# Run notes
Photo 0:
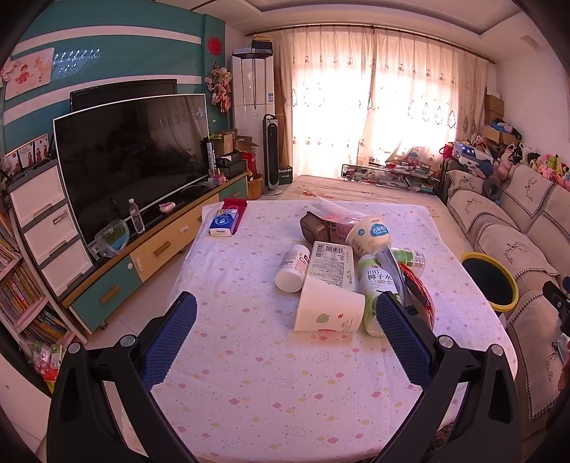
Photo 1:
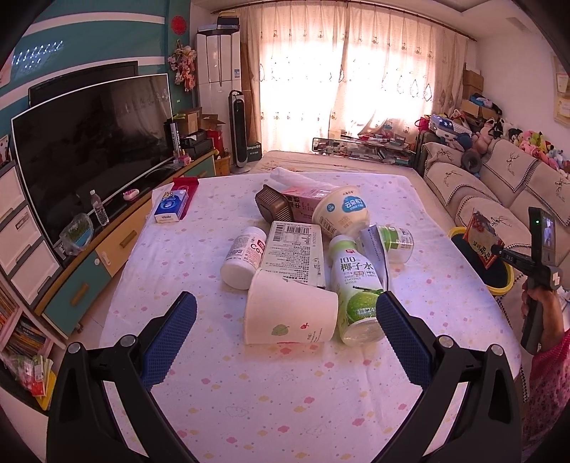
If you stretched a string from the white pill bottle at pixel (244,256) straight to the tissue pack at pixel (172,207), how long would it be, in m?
0.23 metres
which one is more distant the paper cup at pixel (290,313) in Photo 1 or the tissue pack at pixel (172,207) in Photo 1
the tissue pack
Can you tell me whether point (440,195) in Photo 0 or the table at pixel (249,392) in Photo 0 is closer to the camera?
the table at pixel (249,392) in Photo 0
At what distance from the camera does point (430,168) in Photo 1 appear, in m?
1.74 metres
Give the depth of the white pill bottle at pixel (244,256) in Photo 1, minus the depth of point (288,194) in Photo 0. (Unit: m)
-1.87 metres
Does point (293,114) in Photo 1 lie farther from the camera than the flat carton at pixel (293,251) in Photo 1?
yep
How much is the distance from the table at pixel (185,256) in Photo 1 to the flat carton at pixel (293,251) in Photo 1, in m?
0.17 metres
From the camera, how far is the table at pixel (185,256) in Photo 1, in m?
0.32 metres
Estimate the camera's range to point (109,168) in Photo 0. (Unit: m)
1.07 metres
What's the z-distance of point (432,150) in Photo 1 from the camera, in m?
1.73 metres
